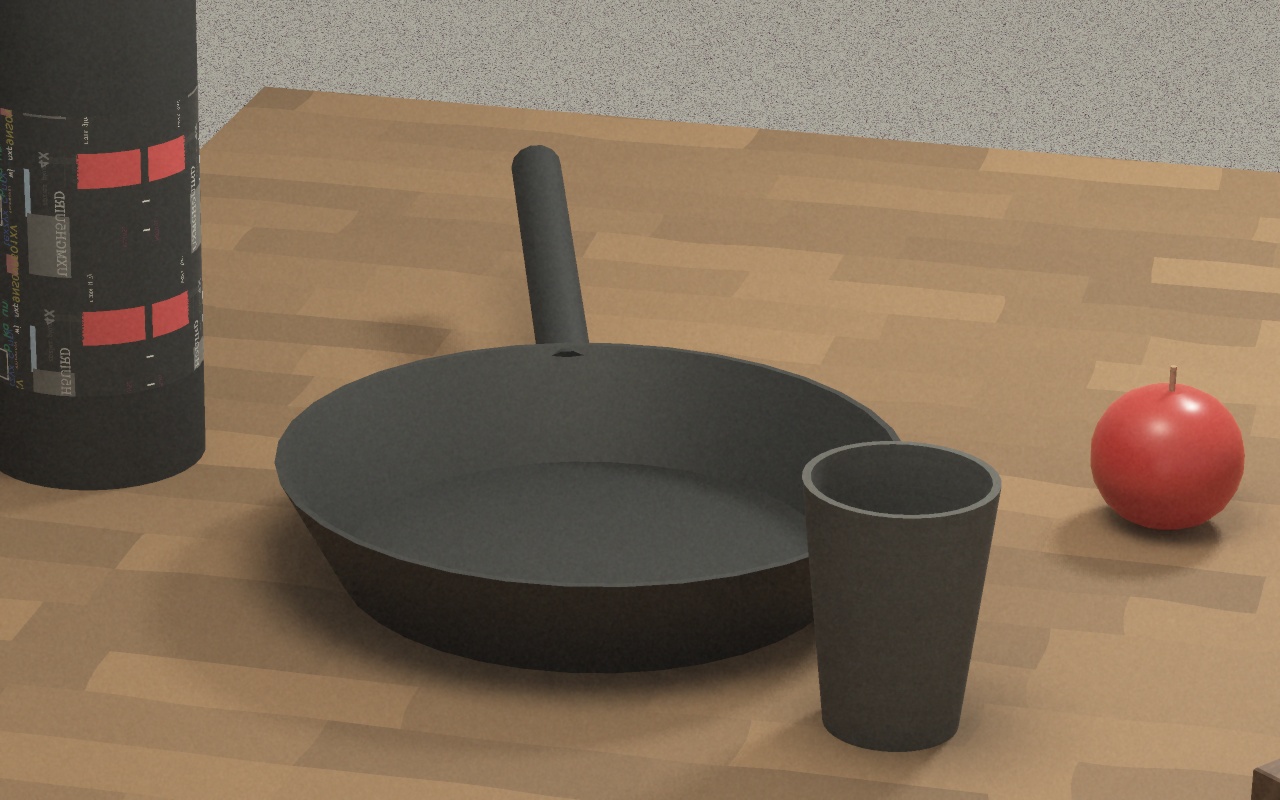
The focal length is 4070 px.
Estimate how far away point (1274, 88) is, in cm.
437.9
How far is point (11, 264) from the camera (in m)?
1.587
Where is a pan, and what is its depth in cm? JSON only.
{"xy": [570, 485], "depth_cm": 161.7}
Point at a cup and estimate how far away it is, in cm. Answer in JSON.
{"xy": [896, 586], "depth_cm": 138.2}
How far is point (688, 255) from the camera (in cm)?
188.4
